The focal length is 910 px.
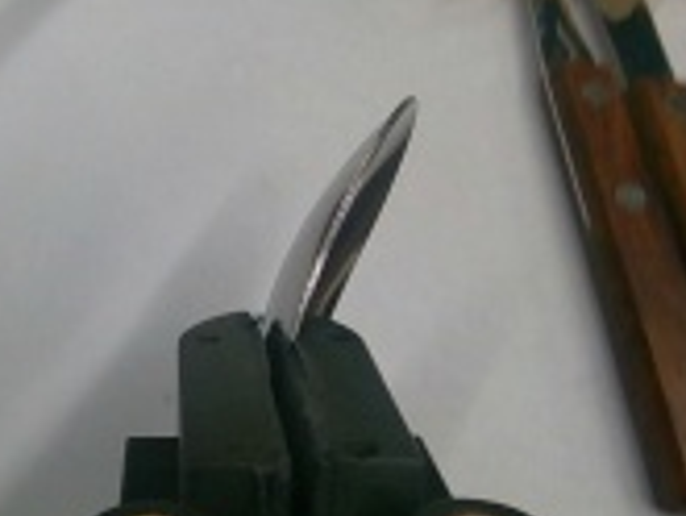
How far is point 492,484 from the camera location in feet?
0.525

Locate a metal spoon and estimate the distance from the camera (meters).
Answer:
(343, 218), 0.113 meters

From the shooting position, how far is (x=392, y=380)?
6.56 inches

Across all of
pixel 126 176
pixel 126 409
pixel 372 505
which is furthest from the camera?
pixel 126 176

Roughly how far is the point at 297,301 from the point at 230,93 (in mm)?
94

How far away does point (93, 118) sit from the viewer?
18.4 cm

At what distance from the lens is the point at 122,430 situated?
0.149 metres

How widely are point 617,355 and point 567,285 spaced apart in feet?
0.056

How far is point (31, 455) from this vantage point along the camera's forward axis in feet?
0.468

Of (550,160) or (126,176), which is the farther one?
(550,160)

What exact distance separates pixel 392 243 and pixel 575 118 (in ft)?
0.157

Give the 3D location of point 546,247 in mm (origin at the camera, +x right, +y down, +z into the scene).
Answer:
(39, -2, 191)

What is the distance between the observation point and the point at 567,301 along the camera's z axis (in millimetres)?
185

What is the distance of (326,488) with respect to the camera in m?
0.079

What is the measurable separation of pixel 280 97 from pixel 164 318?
0.060 meters

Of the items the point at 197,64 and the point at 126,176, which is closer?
the point at 126,176

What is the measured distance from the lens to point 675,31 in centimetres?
23.6

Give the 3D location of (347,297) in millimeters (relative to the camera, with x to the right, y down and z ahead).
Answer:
(0, 8, 174)
